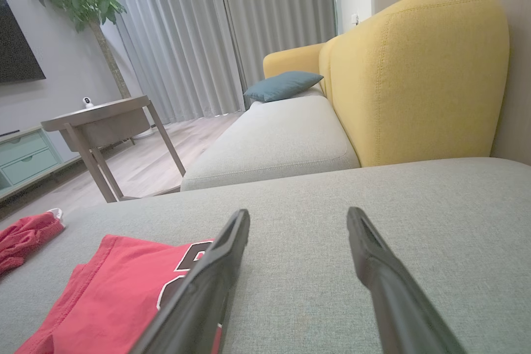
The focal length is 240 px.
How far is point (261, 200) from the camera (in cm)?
44.1
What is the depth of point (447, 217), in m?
0.323
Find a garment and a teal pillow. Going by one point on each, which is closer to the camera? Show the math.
Garment: pixel (120, 286), depth ≈ 26.5 cm
Teal pillow: pixel (276, 89), depth ≈ 166.6 cm
Depths: 26.5 < 166.6
Closer: garment
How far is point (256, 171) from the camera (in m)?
0.709
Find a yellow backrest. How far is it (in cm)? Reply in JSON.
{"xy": [415, 80], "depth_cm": 51.7}
